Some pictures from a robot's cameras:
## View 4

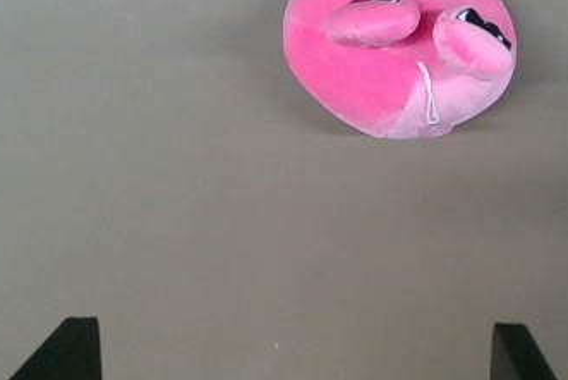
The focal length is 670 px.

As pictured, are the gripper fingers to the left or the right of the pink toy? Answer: left
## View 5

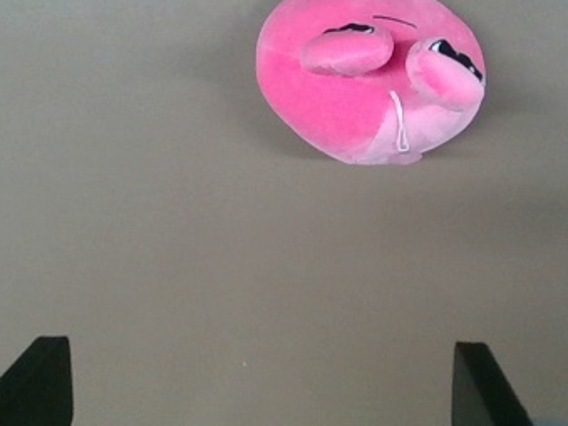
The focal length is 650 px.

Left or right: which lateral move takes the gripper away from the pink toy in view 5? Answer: left
